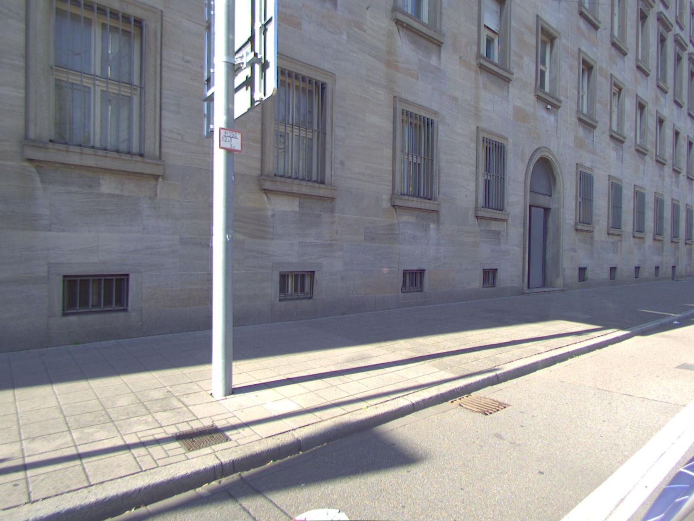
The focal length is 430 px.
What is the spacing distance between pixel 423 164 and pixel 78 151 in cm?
759

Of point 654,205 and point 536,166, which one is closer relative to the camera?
point 536,166

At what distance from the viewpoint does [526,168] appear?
538 inches

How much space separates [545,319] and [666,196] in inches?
775

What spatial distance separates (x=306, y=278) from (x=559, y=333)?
476 cm

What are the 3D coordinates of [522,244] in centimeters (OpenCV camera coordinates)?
(555, -49, 1358)

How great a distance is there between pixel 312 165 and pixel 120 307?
13.4 feet

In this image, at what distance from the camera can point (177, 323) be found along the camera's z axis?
671 cm

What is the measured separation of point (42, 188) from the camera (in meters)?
5.57

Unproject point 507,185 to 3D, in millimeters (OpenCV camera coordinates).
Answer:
(4790, -2154, 12833)

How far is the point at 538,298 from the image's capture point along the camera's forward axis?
12635 mm

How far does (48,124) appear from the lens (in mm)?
5718

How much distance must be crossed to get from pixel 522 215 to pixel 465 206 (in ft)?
10.2

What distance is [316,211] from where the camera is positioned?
332 inches

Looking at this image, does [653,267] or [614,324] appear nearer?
[614,324]

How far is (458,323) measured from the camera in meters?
8.20

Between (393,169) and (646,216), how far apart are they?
17.8 meters

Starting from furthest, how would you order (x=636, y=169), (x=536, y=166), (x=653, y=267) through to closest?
(x=653, y=267)
(x=636, y=169)
(x=536, y=166)

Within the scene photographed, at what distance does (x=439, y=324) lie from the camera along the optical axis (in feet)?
26.4

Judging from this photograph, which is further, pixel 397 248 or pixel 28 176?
pixel 397 248

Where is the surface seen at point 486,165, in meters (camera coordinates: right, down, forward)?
(3.96, -2.60, 12.17)

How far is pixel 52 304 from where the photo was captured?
5.70m

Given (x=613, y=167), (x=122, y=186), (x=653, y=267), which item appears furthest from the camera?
(x=653, y=267)
